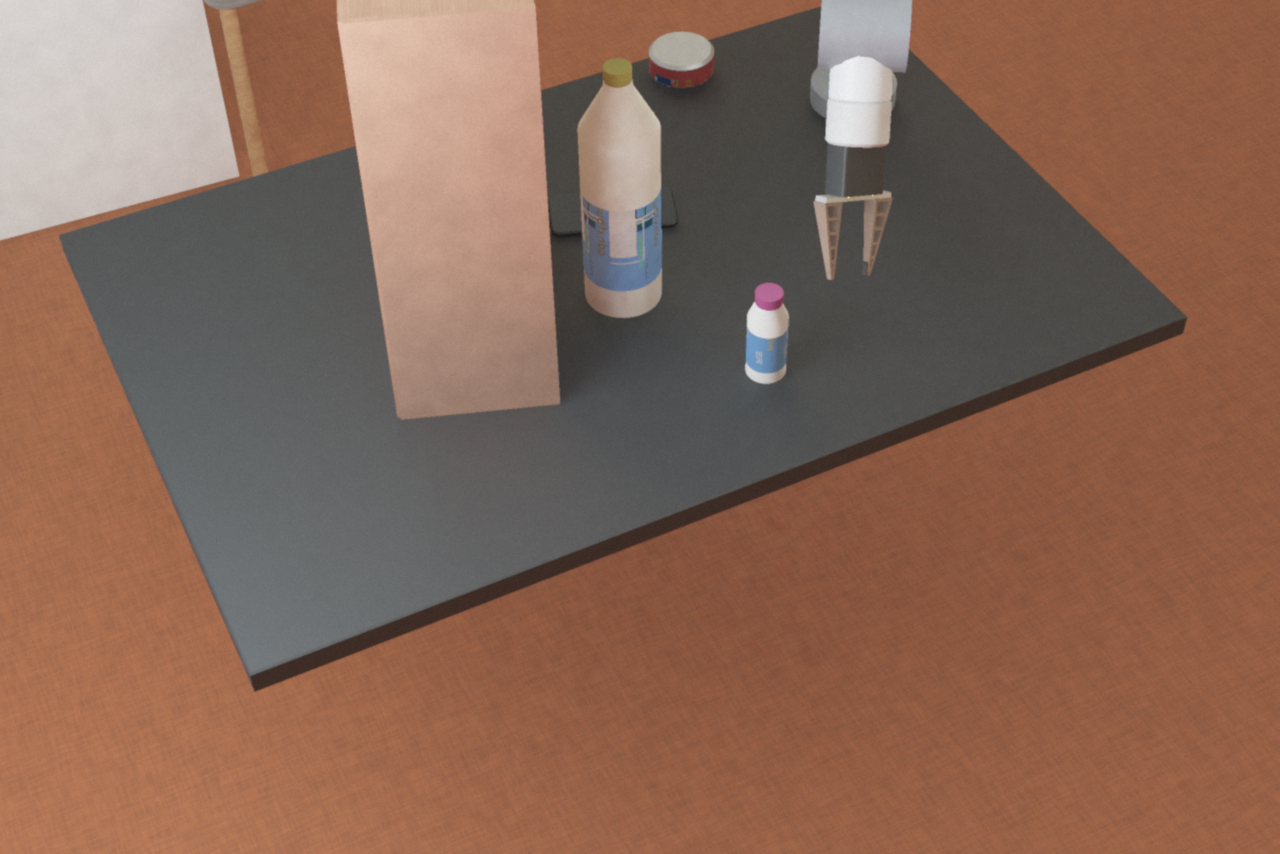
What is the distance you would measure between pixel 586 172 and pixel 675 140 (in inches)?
14.89

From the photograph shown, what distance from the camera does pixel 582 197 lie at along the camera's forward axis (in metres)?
2.051

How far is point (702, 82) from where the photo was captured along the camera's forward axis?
2.441 m

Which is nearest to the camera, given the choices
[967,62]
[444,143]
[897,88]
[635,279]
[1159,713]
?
[444,143]

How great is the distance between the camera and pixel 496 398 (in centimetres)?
202.6

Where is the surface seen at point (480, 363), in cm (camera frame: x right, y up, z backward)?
(-16.8, 6.7, -198.6)

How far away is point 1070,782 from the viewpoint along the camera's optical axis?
2606 millimetres

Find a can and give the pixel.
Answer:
[681,60]

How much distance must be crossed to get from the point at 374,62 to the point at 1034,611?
151.3 centimetres

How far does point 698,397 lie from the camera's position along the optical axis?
2048mm

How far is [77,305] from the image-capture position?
10.891ft

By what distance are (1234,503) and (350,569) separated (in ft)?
5.337

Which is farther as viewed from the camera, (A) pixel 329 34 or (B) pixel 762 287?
(A) pixel 329 34

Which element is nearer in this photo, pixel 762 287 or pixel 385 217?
pixel 385 217

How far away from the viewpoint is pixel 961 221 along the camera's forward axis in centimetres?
224.8

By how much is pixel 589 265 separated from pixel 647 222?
0.312 feet

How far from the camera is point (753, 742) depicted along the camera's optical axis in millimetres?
2660

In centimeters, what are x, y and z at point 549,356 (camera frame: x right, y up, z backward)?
(-9.6, 7.4, -199.1)
